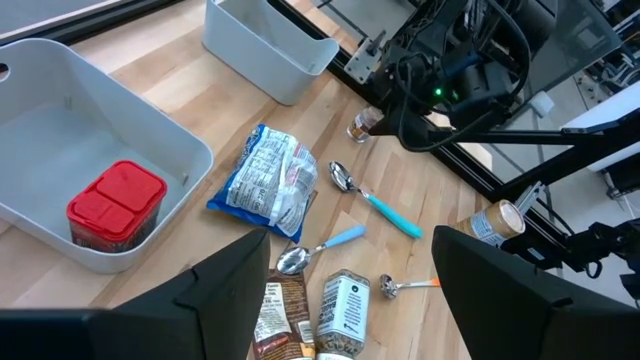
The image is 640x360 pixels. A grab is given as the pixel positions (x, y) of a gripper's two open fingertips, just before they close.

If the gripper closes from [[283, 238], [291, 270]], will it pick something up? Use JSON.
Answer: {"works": false, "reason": "slips"}

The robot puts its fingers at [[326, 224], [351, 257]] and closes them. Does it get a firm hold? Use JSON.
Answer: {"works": true}

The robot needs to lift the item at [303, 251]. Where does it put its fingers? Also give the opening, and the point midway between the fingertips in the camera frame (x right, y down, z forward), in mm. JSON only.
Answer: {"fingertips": [[322, 235], [334, 255]], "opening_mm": 31, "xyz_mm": [7, 84, 437]}

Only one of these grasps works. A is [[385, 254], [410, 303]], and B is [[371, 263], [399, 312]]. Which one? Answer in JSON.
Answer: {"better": "B", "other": "misses"}

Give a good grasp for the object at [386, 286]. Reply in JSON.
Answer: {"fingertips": [[376, 269], [392, 307]]}

